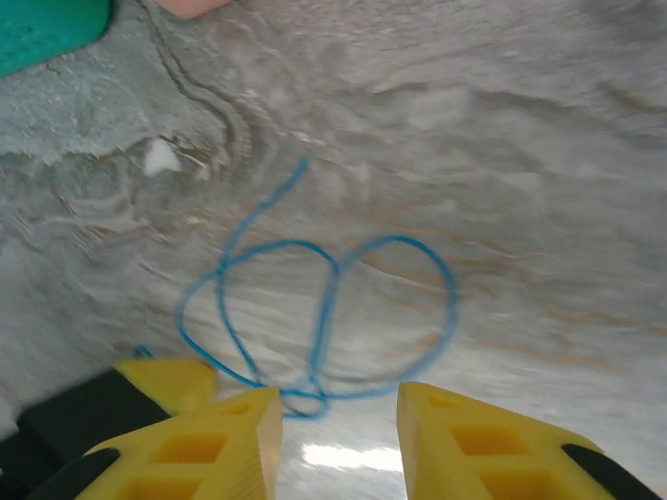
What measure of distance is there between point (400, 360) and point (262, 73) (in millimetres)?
137

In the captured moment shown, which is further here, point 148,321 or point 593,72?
point 148,321

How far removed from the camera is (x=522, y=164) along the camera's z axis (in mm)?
145

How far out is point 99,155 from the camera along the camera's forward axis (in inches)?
8.41

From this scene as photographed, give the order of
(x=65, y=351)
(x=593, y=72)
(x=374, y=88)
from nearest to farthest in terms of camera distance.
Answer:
(x=593, y=72) → (x=374, y=88) → (x=65, y=351)

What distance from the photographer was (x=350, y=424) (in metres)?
0.17

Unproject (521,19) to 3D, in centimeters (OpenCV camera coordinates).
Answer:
(6.7, -8.3, 14.5)

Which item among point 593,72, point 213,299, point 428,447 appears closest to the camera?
point 428,447

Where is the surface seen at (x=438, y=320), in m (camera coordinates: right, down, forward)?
(0.039, 0.027, 0.155)

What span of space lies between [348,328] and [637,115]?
12.6cm

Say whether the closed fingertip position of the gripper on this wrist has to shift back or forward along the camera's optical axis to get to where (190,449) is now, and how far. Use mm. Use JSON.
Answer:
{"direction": "back", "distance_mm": 21}

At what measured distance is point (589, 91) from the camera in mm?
138

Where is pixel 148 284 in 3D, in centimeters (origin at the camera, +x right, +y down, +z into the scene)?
(-9.3, 1.7, 20.3)

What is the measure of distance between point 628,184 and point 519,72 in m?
0.05

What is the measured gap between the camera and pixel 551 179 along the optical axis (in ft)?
0.47

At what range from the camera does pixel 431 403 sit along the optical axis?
0.08 metres

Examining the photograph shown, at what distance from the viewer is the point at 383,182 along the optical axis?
0.532ft

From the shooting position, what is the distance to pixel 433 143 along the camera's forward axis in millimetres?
156

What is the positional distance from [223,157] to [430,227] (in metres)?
0.10

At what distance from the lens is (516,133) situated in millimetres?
146

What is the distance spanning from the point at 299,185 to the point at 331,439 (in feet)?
0.35

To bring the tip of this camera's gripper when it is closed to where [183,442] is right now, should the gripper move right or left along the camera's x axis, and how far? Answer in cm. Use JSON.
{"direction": "left", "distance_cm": 2.8}

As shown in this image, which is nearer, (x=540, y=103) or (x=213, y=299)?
(x=540, y=103)

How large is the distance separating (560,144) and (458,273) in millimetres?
57

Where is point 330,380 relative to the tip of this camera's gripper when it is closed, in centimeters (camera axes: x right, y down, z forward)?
(-0.3, 1.9, 7.6)

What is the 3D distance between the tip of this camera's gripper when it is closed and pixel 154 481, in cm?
4.4
